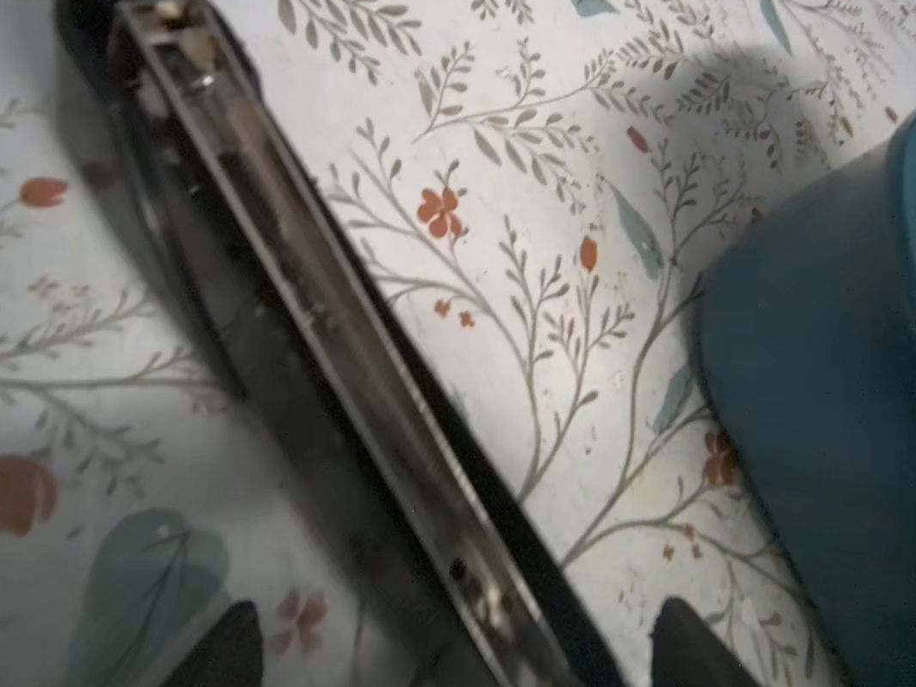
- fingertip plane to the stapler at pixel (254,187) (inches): 1.4
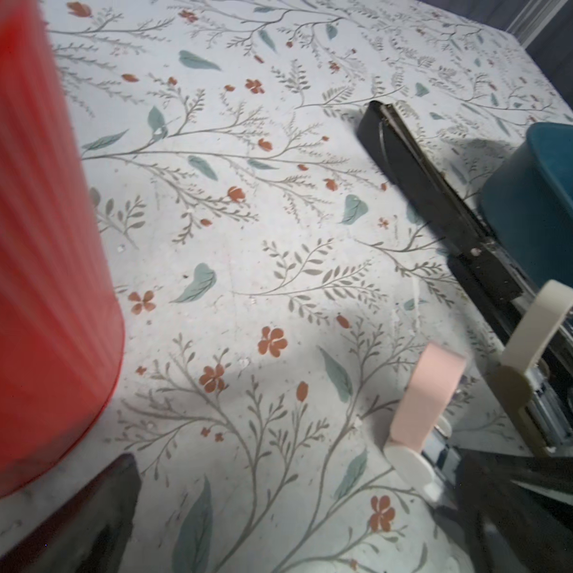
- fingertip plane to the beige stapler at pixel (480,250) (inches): 6.4
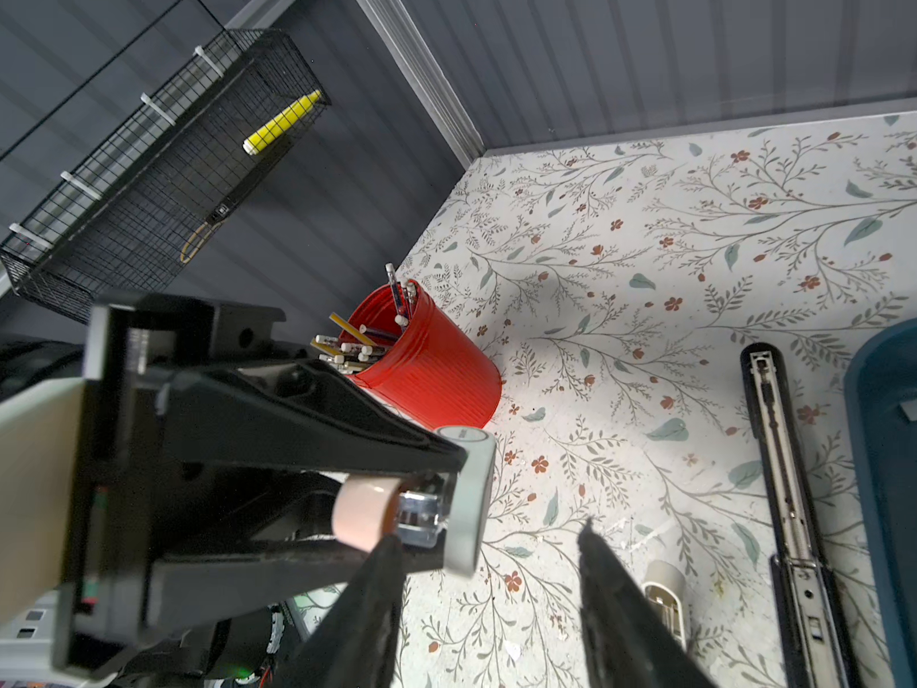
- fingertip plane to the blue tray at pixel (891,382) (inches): 5.7
